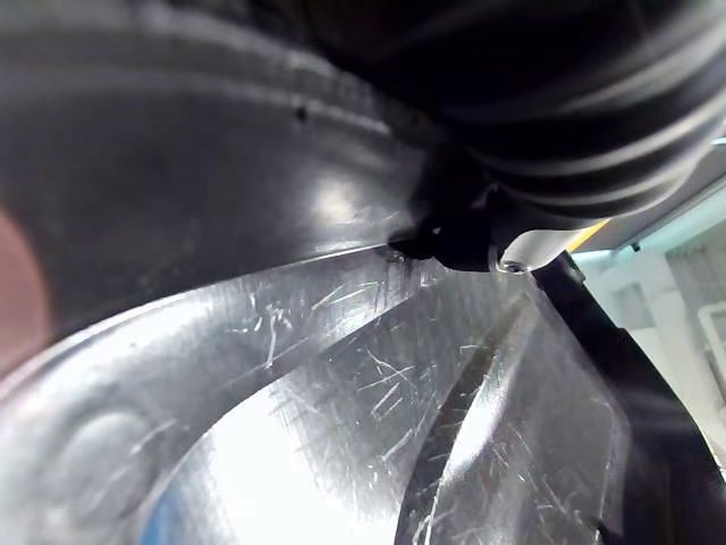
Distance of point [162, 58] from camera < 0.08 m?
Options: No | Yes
Yes
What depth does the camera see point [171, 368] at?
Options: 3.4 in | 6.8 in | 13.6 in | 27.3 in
3.4 in
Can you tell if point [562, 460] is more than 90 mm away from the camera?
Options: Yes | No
Yes
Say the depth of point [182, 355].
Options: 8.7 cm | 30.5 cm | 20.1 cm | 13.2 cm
8.7 cm
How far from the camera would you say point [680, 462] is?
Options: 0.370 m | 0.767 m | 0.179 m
0.179 m
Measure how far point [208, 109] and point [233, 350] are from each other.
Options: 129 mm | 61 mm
61 mm
